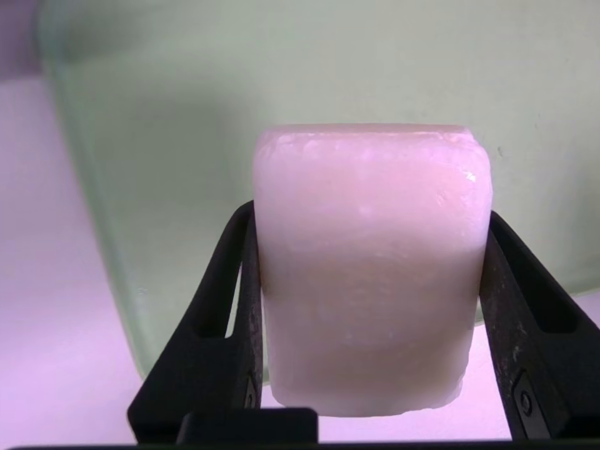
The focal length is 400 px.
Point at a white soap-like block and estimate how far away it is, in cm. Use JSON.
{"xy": [373, 191], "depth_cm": 10.4}
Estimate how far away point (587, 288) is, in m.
0.304
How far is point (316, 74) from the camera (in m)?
0.263
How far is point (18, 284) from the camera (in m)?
0.253
